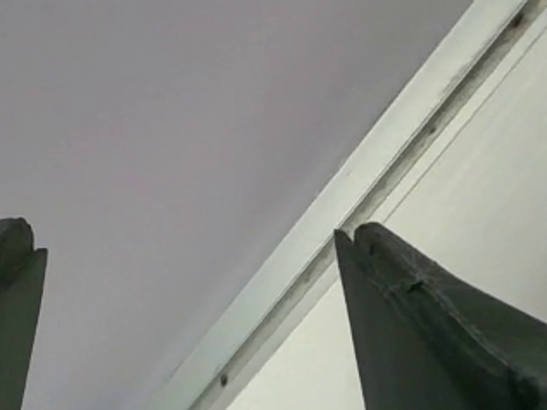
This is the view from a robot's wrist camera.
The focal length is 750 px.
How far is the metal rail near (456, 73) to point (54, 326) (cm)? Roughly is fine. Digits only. 23
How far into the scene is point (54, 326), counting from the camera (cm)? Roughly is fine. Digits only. 37
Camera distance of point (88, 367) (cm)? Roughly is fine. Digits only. 40
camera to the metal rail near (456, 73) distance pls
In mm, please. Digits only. 343
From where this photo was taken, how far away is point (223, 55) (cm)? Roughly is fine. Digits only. 33
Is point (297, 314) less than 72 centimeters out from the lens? yes
